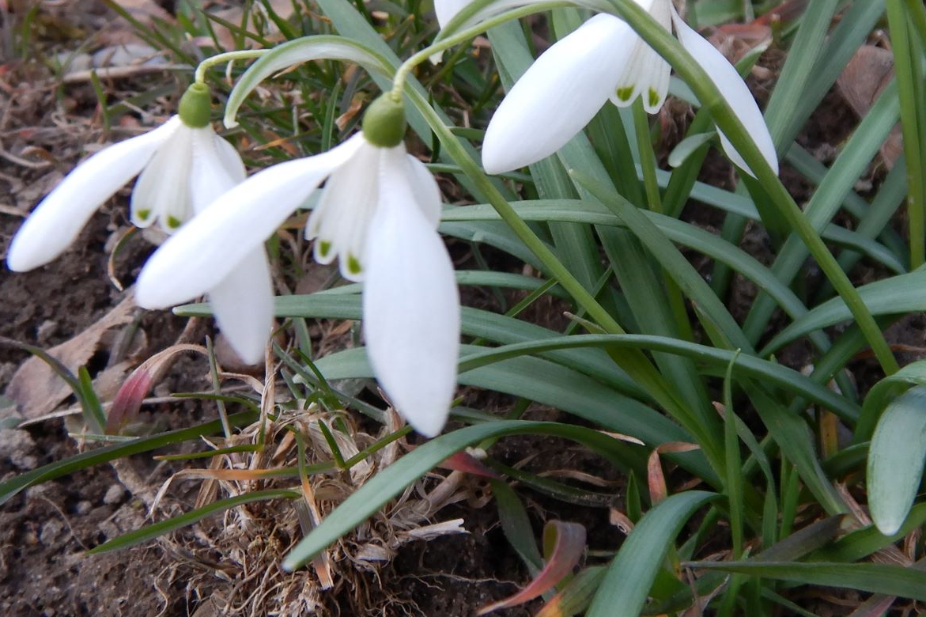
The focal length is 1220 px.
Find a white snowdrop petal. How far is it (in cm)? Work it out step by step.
Pixel: (411, 301)
Edges: (393, 152), (425, 433)
Size in the image = sqrt((425 - 393)**2 + (433 - 152)**2) = 283 px
True size ~ 2.6 cm
Distance = focal length * true size / size in the image = 1220 * 2.6 / 283 = 11.2 cm
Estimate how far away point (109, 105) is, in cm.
23.3
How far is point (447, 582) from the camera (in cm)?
17.1
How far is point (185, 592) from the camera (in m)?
0.171
